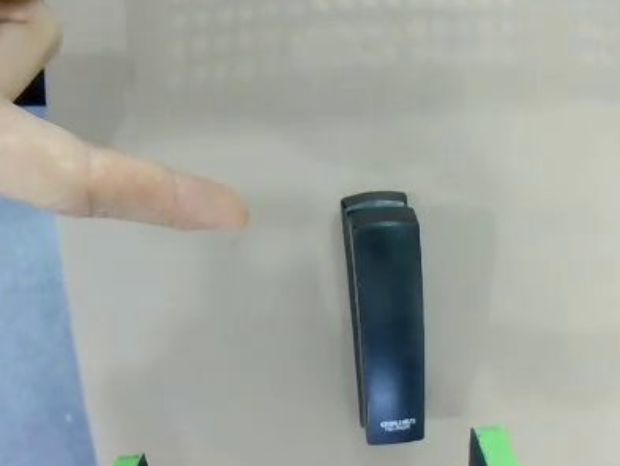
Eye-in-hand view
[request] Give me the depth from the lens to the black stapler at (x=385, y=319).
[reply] 23.5 cm.
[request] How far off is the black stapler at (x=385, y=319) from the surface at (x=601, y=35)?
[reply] 20.0 cm.
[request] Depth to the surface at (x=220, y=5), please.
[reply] 27.9 cm.
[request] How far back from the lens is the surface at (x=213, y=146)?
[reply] 28.4 cm.
